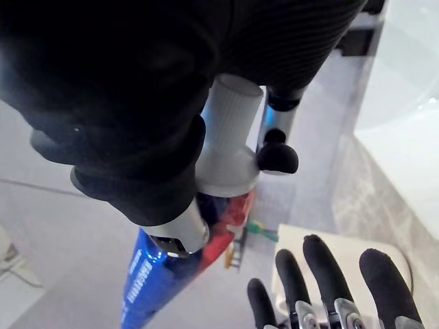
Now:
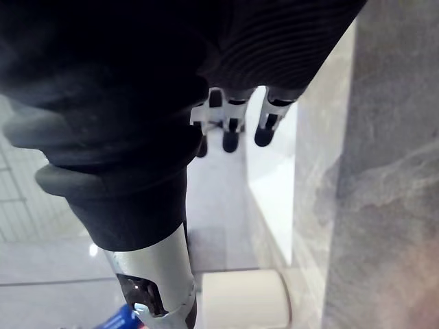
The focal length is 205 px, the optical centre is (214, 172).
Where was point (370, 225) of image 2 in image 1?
out of view
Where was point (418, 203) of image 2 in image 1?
out of view
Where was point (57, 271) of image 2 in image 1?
hidden
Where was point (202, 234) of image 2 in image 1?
[268, 188]
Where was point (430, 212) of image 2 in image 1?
out of view
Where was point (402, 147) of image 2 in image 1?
out of view
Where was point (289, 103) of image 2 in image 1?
on the gripper
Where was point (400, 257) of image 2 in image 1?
out of view
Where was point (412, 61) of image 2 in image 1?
out of view
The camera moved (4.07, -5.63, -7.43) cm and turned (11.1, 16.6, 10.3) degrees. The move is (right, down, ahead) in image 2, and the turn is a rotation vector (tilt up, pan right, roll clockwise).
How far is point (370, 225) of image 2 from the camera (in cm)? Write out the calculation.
Match in image 1: out of view, so can't triangulate
Depth by eye ≈ 17.0 cm
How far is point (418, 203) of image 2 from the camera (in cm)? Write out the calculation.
Match in image 1: out of view, so can't triangulate
Depth by eye ≈ 16.3 cm
